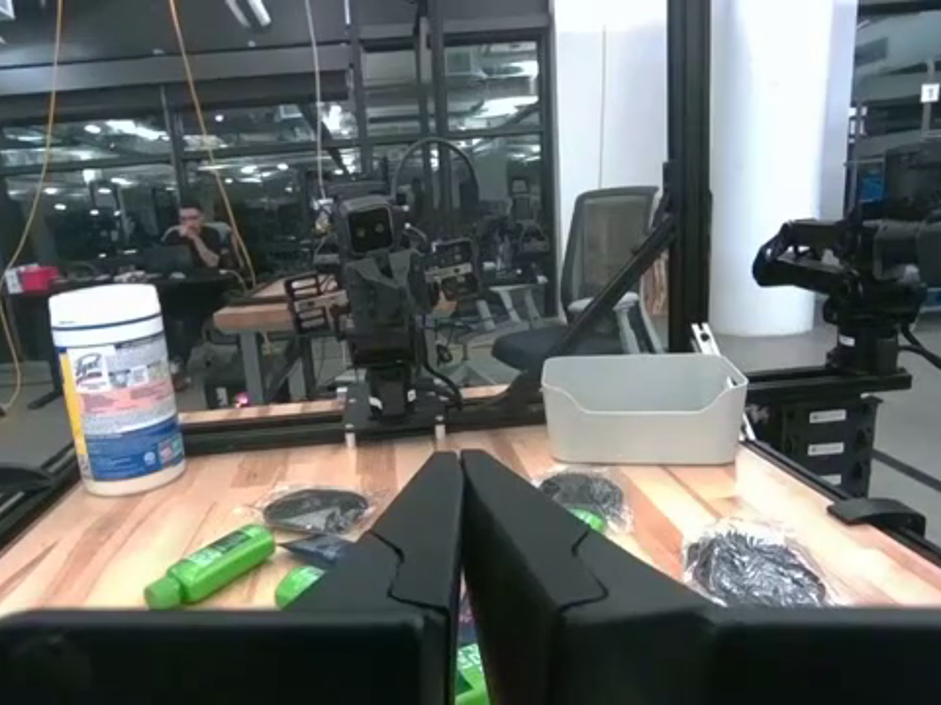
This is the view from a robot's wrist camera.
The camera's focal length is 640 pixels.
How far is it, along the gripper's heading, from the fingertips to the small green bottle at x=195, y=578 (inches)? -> roughly 10.9 in
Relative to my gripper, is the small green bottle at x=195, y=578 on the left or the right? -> left
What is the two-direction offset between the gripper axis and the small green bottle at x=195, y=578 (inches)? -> left: 6.4 in, then down: 9.8 in
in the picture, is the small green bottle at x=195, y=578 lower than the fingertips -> yes
